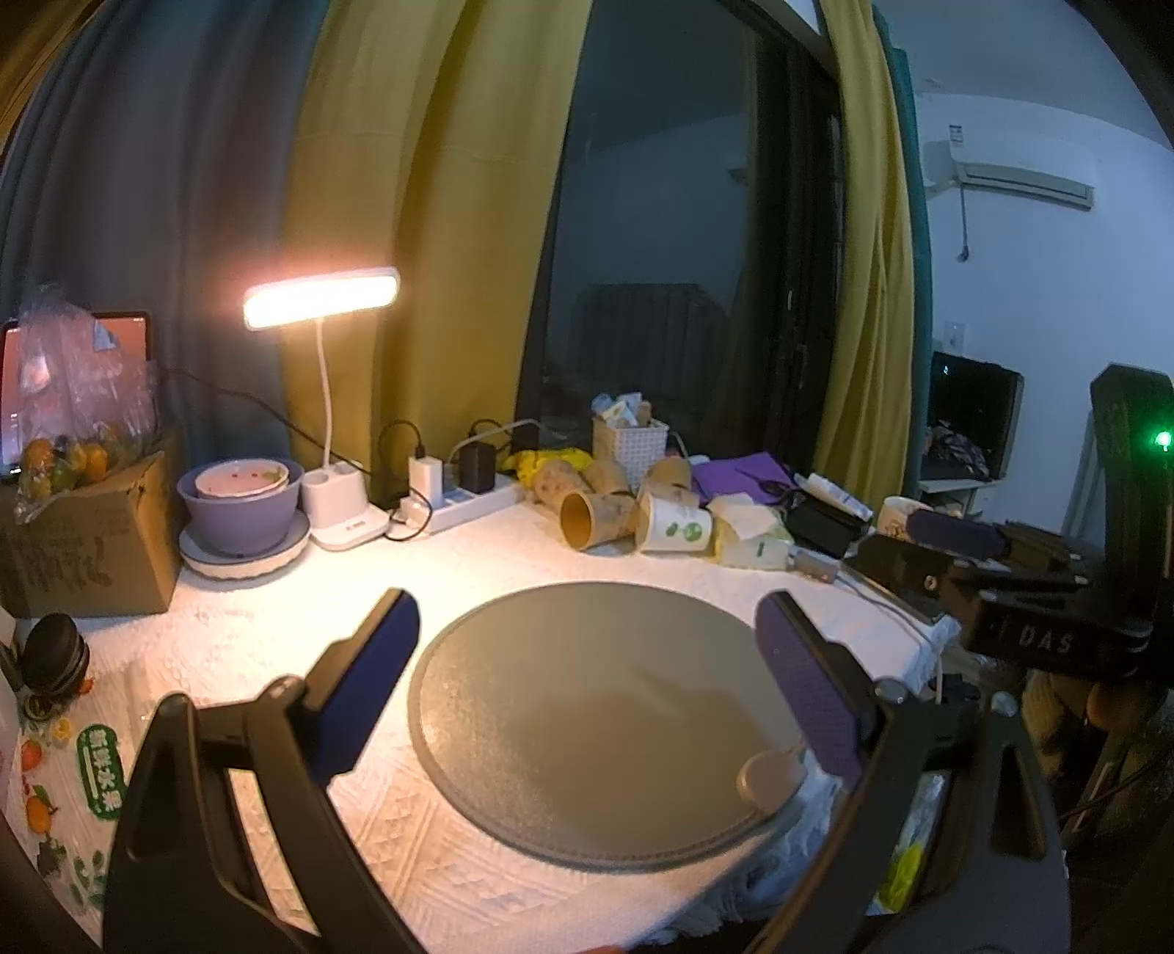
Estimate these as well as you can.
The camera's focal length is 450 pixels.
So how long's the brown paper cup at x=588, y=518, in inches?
3.4in

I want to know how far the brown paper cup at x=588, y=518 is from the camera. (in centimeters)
55.9cm

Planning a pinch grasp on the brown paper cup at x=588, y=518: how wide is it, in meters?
0.061m

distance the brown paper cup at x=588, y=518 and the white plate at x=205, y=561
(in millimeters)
461mm

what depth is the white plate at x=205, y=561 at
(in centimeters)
34.6cm

